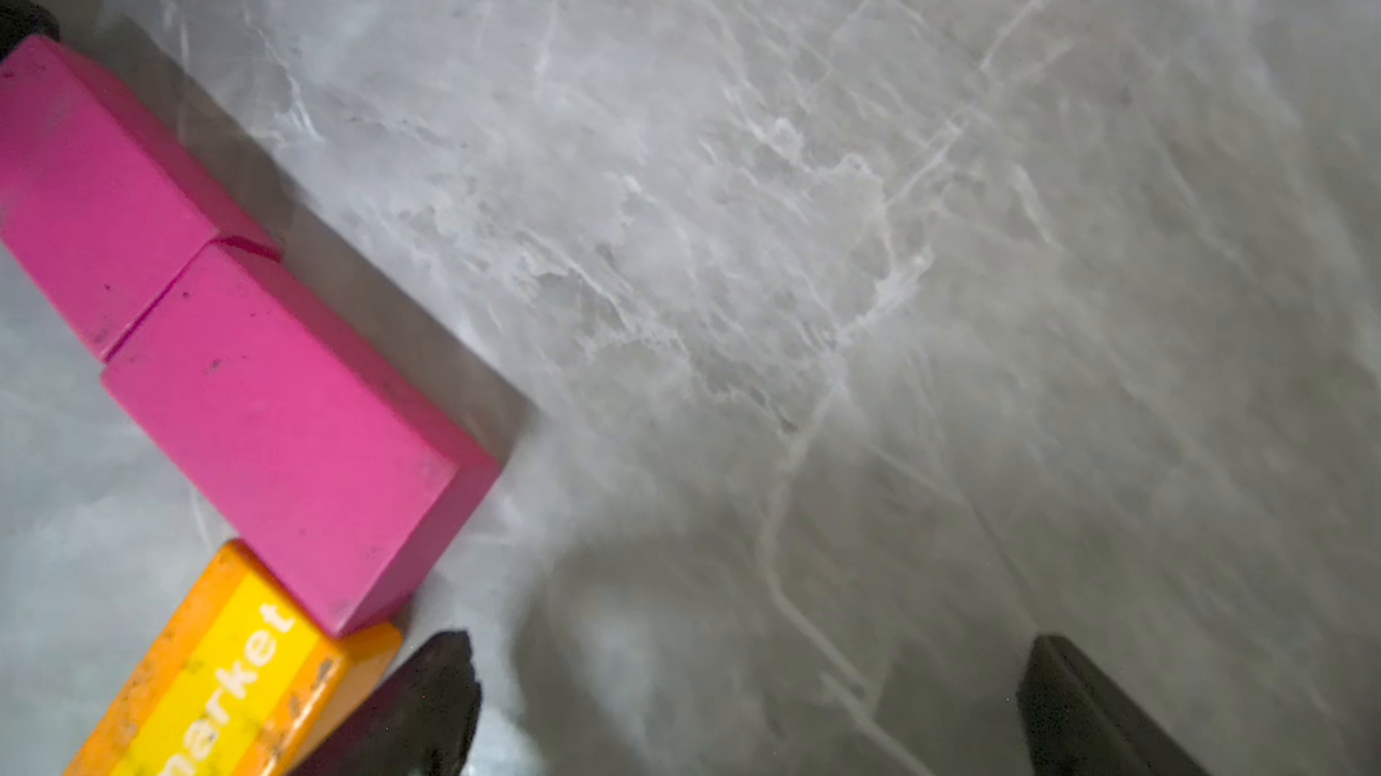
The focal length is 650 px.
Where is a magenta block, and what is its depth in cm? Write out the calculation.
Pixel: (280, 408)
Endpoints: (152, 309), (432, 564)
Apparent size = sqrt((432 - 152)^2 + (564 - 309)^2) = 379 px
Real size ≈ 6.2 cm
Depth = focal length * real size / apparent size = 650 * 6.2 / 379 = 10.6 cm
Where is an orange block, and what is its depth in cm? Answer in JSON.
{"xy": [198, 725], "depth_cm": 9.5}
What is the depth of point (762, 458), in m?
0.11
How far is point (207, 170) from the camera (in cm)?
13.1
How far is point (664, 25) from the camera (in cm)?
12.8
